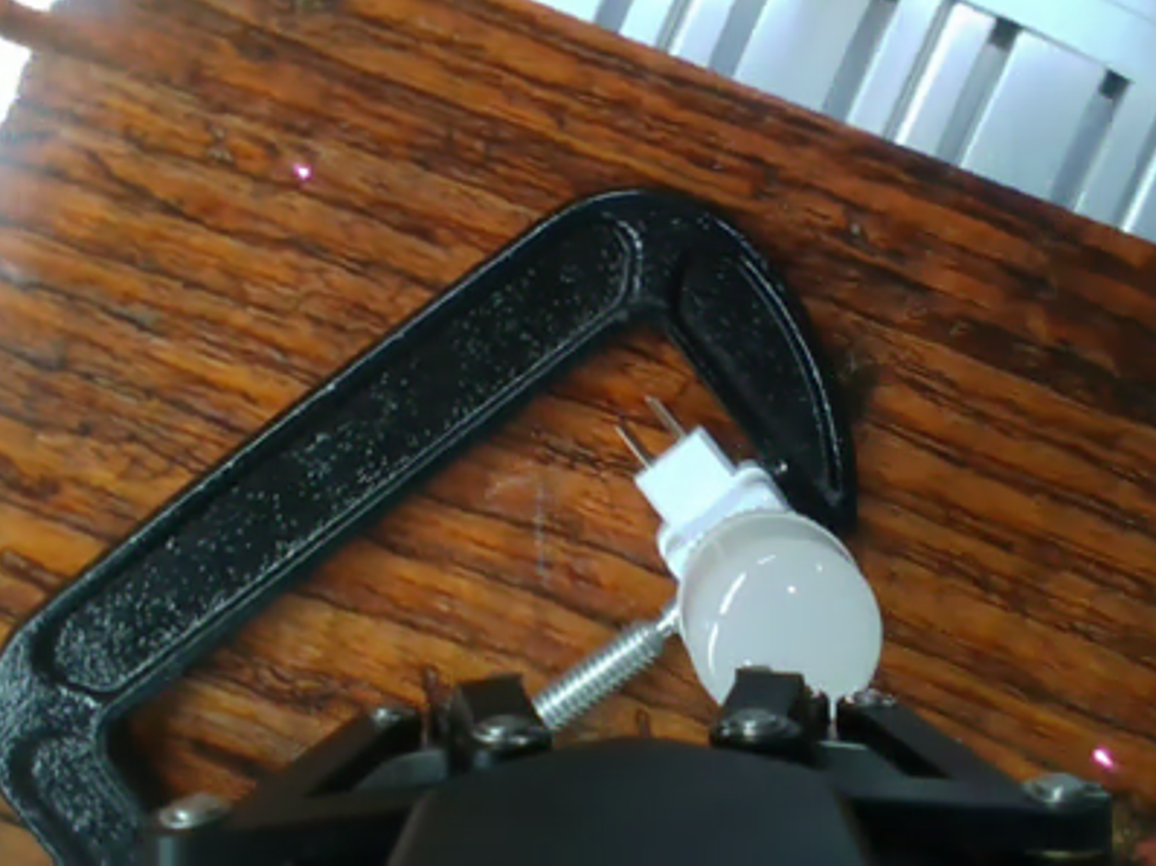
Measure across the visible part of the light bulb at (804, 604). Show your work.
Physical size ≈ 4.9 cm
Endpoints: (681, 608), (875, 603)
Size in the image = √((875 − 681)² + (608 − 603)²) = 194 px
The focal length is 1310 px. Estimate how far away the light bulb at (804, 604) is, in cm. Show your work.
Depth = focal length × physical size / size in the image = 1310 × 4.9 / 194 = 33.1 cm
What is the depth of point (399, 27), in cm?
41.8
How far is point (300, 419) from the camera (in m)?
0.412
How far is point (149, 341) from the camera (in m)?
0.421
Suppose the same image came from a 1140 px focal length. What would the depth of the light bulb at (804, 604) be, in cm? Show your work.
Depth = focal length × physical size / size in the image = 1140 × 4.9 / 194 = 28.8 cm
